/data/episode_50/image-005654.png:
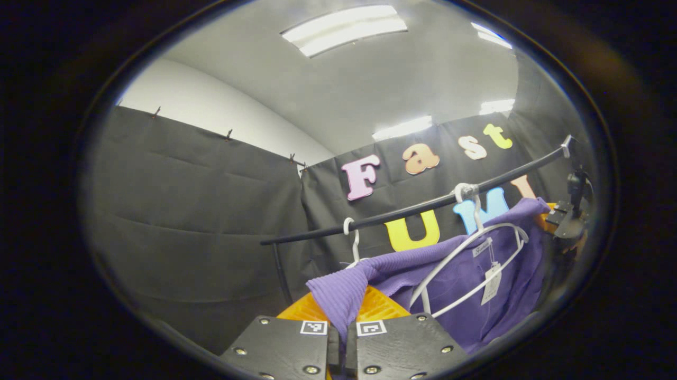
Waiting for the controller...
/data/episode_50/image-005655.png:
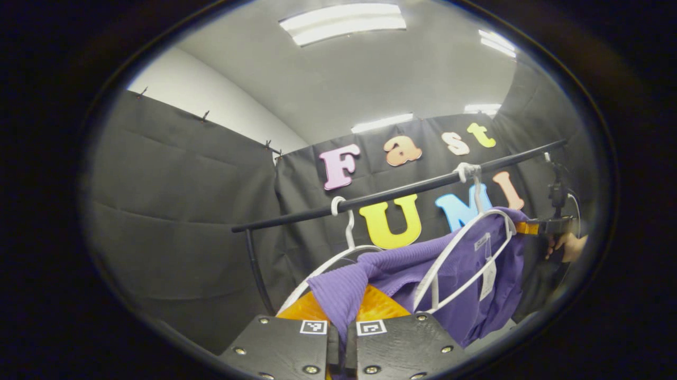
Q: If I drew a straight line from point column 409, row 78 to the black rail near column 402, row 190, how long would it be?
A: ~2381 mm
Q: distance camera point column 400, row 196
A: ~235 mm
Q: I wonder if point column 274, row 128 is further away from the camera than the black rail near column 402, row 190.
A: yes
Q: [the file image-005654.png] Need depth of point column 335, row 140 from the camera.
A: ~2867 mm
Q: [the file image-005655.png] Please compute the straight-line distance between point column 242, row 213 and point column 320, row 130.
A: ~2291 mm
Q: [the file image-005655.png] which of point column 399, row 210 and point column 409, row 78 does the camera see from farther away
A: point column 409, row 78
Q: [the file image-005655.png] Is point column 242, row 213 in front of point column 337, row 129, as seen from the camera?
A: yes
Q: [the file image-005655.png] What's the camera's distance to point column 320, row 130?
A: ~2687 mm
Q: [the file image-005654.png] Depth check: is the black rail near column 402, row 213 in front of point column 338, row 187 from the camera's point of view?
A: yes
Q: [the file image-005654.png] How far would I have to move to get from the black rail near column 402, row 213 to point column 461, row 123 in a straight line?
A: ~1281 mm
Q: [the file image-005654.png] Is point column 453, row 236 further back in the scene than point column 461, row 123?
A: no
